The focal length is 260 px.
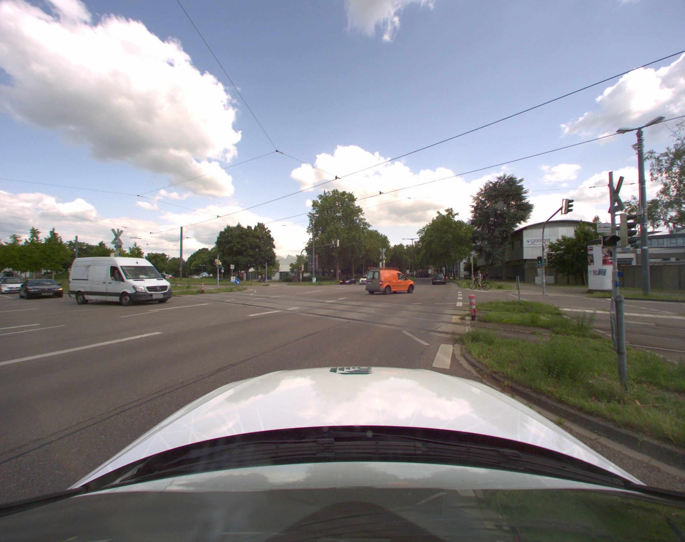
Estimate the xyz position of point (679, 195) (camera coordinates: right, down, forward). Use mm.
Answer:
(27416, -6046, 21133)

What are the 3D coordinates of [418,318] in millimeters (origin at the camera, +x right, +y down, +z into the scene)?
(2449, 1658, 8804)

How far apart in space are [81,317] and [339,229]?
38257 millimetres

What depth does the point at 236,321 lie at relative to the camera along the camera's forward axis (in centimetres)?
821

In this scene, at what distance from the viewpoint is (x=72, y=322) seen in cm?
825

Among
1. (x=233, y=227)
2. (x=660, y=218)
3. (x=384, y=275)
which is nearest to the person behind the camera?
(x=384, y=275)

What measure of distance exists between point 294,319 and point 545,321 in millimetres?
7508

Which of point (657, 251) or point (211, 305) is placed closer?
point (211, 305)

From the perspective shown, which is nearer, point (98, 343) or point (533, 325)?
point (98, 343)

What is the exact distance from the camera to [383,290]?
18.1 metres

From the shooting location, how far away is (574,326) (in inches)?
263

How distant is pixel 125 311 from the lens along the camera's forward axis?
10.7m

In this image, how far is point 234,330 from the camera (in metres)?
6.79

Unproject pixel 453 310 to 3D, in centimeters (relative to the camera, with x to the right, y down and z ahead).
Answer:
(437, 166, 1053)

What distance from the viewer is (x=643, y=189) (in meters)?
16.0

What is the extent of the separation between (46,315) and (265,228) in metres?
48.9

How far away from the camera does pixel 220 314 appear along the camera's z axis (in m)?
9.51

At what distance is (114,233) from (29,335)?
59.2 feet

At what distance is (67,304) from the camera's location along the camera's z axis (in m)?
14.6

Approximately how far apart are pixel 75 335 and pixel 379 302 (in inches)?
449

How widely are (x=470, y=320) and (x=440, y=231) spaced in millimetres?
40930

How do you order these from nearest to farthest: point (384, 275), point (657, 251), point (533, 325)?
1. point (533, 325)
2. point (384, 275)
3. point (657, 251)

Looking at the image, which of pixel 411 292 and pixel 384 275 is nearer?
pixel 384 275
